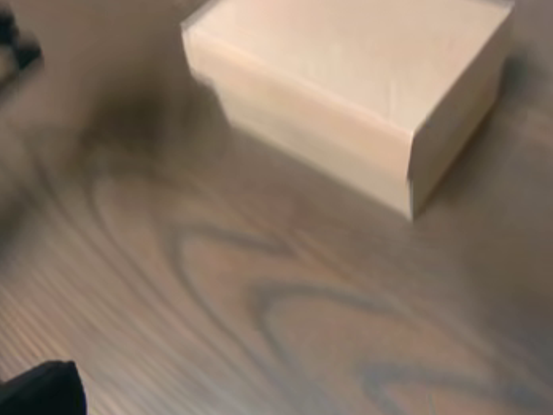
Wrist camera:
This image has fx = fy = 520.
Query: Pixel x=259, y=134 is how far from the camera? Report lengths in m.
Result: It's roughly 0.45 m from the lens.
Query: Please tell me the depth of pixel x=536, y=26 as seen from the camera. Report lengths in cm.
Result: Approximately 45 cm.
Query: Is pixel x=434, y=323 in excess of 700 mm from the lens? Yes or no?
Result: No.
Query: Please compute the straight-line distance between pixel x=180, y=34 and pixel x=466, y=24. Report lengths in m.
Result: About 0.32 m, straight-line.
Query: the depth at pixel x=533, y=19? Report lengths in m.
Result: 0.46 m.
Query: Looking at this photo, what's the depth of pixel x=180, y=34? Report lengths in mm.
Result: 552 mm from the camera.
